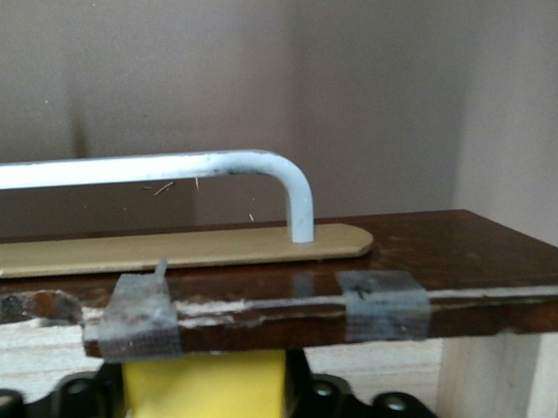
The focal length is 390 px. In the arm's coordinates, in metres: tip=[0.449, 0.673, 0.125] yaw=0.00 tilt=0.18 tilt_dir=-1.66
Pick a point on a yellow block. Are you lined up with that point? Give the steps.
Yellow block: at (204, 404)
Where the gripper would land: (213, 353)
Offset right in the picture ≈ 0.000 m
Offset up in the picture ≈ 0.009 m, after correcting for the viewing angle (in raw pixels, the point is below the landing spot)
Picture right, in the arm's axes = (cos(yaw), sin(yaw)) = (cos(0.00), sin(0.00)) = (1.000, 0.000)
Picture up, in the arm's axes = (-sin(yaw), cos(yaw)) = (0.000, 1.000)
Move = offset right · picture right + offset up · picture up = 0.000 · (1.000, 0.000) + 0.009 · (0.000, 1.000) = (0.000, 0.009) m
New position = tip + move = (0.449, 0.673) + (0.000, 0.009) = (0.449, 0.682) m
Distance to move = √(0.000² + 0.009²) = 0.009 m
Lined up (within 0.02 m)? 0.009 < 0.02, so yes
